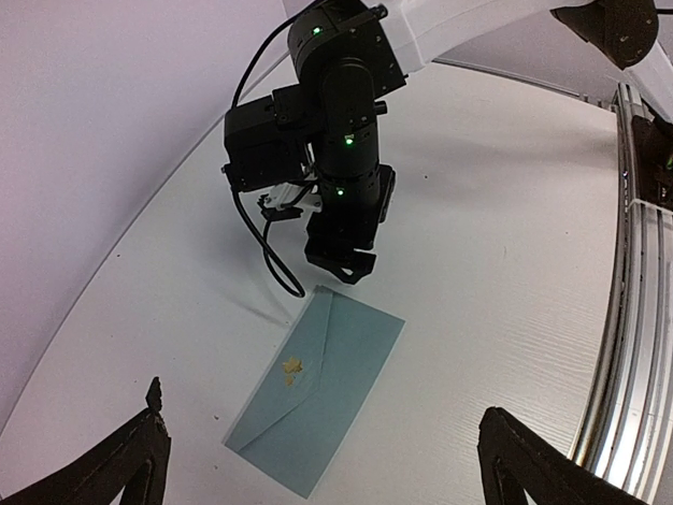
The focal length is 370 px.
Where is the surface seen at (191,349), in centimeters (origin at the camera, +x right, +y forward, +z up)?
(-18.1, 42.6, -12.3)

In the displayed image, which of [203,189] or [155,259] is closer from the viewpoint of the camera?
[155,259]

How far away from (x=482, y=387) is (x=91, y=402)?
1.651 feet

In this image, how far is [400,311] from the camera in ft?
1.333

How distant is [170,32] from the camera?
1.666ft

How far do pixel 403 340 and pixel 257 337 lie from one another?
0.558 ft

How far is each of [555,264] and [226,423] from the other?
43.2 cm

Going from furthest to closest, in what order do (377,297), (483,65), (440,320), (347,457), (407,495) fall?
(483,65)
(377,297)
(440,320)
(347,457)
(407,495)

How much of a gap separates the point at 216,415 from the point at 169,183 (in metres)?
0.411

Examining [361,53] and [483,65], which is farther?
[483,65]

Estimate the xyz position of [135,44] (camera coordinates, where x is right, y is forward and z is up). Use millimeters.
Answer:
(-322, 463, 335)

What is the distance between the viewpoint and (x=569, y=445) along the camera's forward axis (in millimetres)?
291

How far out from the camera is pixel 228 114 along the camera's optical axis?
0.872 feet

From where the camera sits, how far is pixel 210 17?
565mm

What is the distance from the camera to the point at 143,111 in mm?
529

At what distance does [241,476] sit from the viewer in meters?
0.336

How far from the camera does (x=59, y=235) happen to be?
46.2 cm

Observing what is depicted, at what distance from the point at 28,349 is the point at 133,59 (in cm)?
51.4

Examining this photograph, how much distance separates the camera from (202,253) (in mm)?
502

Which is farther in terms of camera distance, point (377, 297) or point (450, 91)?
point (450, 91)

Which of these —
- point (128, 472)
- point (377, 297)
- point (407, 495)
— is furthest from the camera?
point (377, 297)

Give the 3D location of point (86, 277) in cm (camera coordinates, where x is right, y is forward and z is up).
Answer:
(-42.9, 52.8, -4.5)

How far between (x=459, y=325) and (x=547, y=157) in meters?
0.305
